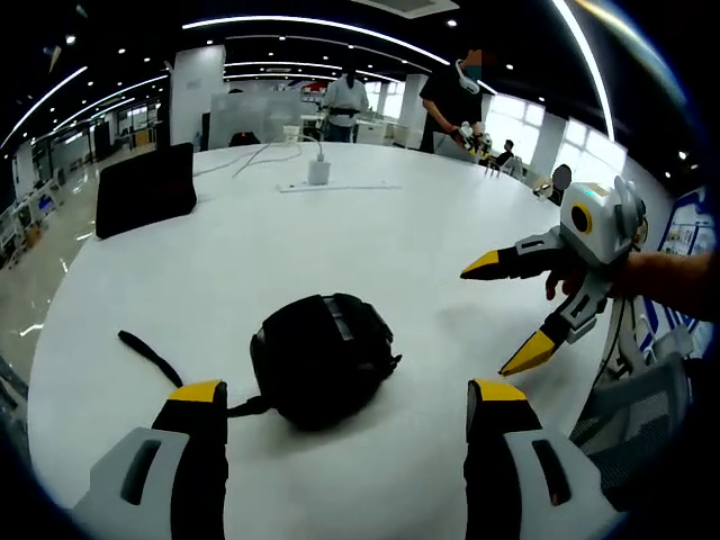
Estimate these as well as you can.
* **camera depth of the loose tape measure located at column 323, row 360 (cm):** 10.9
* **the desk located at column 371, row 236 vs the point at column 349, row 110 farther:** point at column 349, row 110
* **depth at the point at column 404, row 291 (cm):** 27.5
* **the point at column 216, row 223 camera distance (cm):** 33.7
